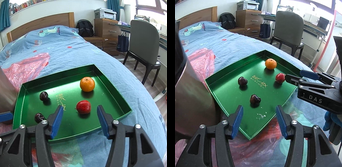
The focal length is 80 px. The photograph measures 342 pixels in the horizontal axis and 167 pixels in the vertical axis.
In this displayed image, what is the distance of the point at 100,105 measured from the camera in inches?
4.45

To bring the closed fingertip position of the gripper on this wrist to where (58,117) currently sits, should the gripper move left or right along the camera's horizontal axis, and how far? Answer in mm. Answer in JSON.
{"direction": "left", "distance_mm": 27}

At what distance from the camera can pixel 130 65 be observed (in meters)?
1.376

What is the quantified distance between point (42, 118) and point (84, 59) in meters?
0.334

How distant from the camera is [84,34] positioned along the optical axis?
1349mm

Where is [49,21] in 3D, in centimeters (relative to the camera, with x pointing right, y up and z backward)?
(-66.6, 126.5, -111.3)

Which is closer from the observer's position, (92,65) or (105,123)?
(105,123)

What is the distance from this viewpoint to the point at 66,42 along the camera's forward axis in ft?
2.469

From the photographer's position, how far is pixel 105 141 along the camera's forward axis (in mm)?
132

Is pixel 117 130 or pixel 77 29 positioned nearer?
pixel 117 130

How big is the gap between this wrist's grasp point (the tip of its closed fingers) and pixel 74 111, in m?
0.075

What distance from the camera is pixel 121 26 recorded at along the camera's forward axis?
0.937 metres

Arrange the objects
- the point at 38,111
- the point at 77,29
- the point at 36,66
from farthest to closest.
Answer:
1. the point at 77,29
2. the point at 36,66
3. the point at 38,111

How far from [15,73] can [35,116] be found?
0.364m

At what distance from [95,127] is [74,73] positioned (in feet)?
0.665

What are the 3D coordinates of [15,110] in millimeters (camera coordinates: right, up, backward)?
(-197, -76, -154)

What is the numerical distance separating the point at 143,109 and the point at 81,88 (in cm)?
19.5

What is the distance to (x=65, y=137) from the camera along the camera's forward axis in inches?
5.64

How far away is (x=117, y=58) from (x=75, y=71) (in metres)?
1.558

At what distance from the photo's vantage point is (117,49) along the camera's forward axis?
1.337 metres

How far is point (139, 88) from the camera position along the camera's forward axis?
0.239 metres

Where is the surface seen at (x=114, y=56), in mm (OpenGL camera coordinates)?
(689, 596, -1612)

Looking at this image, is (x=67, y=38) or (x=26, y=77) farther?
(x=67, y=38)

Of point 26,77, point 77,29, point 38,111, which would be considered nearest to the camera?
point 38,111

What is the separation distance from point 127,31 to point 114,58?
945 millimetres

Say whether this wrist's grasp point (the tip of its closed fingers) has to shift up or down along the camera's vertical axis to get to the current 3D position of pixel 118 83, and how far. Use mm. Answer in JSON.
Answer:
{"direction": "up", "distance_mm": 41}

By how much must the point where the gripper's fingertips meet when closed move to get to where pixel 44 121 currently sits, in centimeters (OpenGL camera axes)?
(-3.9, -0.1, 5.4)
